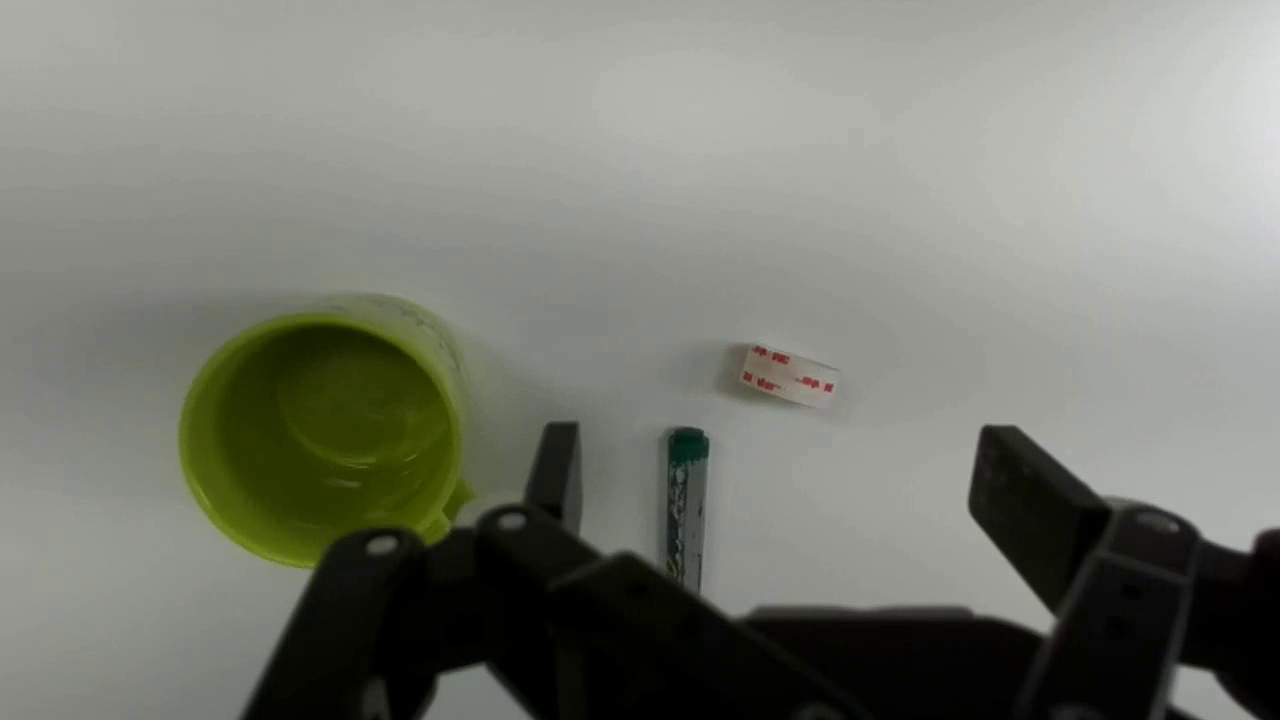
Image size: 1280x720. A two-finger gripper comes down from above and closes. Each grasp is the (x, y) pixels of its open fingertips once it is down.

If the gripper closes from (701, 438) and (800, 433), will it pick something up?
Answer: No

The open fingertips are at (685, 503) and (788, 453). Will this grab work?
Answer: No

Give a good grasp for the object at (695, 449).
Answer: [[641, 503], [720, 498]]

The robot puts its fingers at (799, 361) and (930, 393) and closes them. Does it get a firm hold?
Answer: No

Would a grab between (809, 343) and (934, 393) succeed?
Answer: No

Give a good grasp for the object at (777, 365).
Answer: [[762, 408], [788, 327]]

